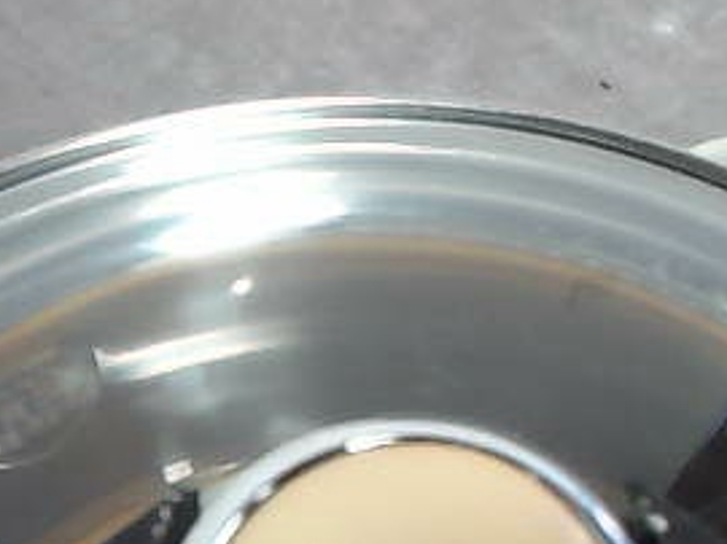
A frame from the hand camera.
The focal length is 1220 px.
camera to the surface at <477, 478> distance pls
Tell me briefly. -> Somewhere near 107 millimetres.
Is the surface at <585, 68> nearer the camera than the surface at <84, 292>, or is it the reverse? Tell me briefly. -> The surface at <84, 292>, it seems.
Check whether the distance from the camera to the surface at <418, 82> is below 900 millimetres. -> yep
